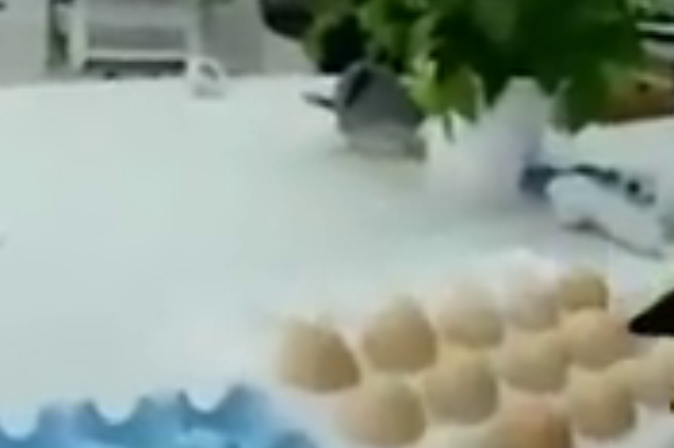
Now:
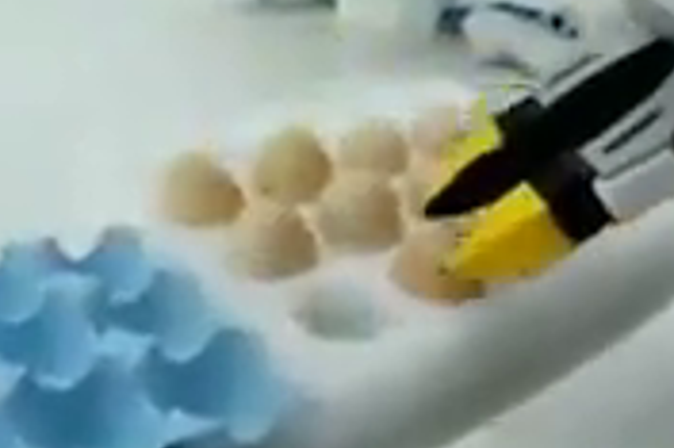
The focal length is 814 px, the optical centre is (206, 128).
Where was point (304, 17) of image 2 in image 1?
[395, 168]
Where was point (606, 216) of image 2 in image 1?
moved
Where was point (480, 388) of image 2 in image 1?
out of view
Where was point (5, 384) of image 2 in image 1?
out of view
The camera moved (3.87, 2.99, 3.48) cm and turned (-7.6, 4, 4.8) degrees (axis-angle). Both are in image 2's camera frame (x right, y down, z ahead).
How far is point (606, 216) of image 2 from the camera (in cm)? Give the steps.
Match in image 1: it moved, so can't triangulate
Depth by eye ~ 27.3 cm
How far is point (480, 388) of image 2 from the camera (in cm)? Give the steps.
Match in image 1: out of view, so can't triangulate
Depth by eye ~ 30.9 cm
